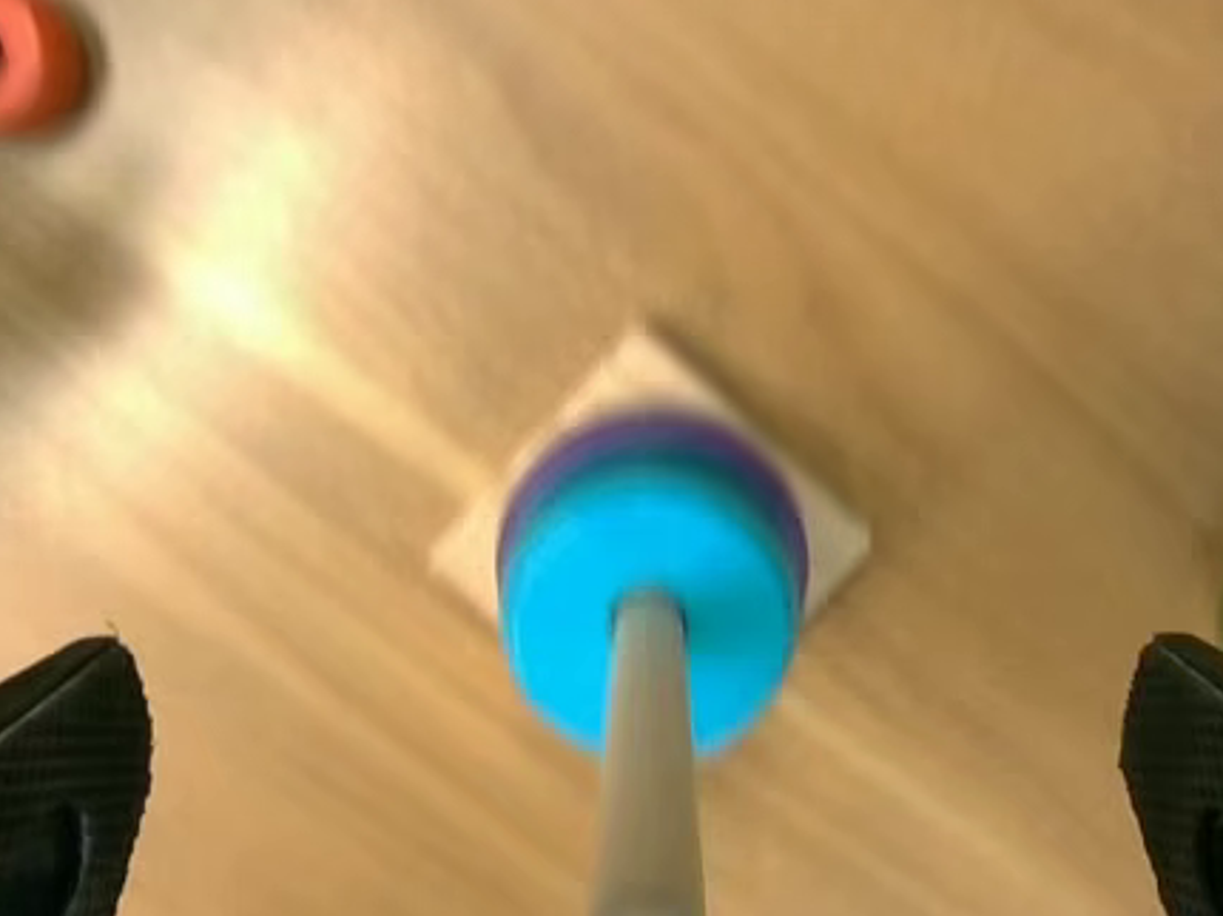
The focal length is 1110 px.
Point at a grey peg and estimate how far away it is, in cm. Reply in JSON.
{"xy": [647, 806], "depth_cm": 14.7}
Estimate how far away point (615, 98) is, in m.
0.30
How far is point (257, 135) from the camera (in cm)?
30.2
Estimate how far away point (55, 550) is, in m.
0.31
